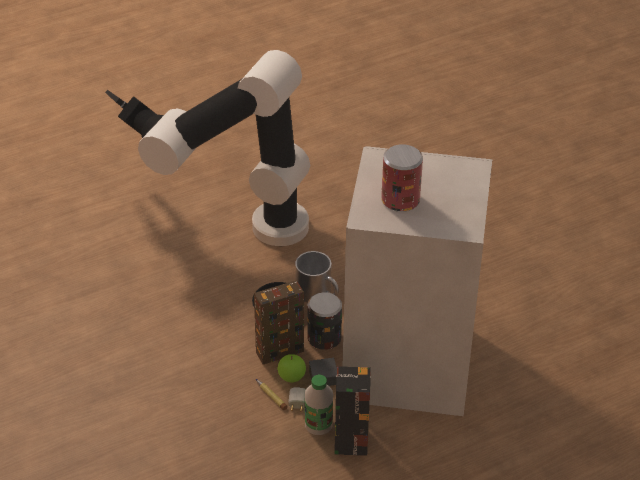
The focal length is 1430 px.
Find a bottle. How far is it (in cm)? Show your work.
Location: (318, 406)
Edge pixels: (305, 405), (332, 405)
Size in the image = 332 - 305 = 27 px
Real size ≈ 5.4 cm
Depth = focal length * real size / size in the image = 1430 * 5.4 / 27 = 286.0 cm
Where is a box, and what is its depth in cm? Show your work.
Location: (279, 321)
Edge pixels: (255, 323), (303, 321)
Size in the image = sqrt((303 - 255)^2 + (323 - 321)^2) = 48 px
Real size ≈ 10.5 cm
Depth = focal length * real size / size in the image = 1430 * 10.5 / 48 = 312.8 cm
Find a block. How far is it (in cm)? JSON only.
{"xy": [324, 369], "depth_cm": 302.4}
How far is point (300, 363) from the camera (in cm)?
300.7
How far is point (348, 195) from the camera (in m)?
3.482
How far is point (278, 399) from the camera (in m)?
2.981
